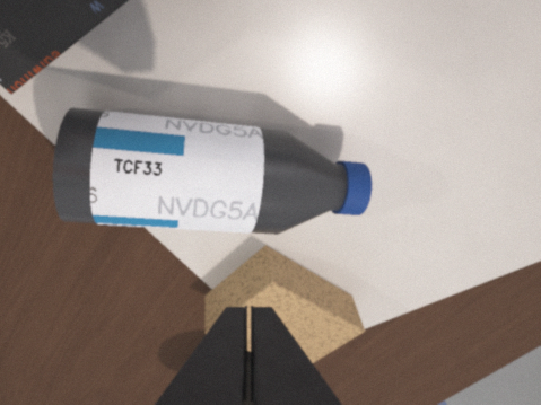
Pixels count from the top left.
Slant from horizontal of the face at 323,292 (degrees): 90
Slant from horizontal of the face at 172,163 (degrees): 45
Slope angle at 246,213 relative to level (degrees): 0
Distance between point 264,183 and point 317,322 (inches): 5.9
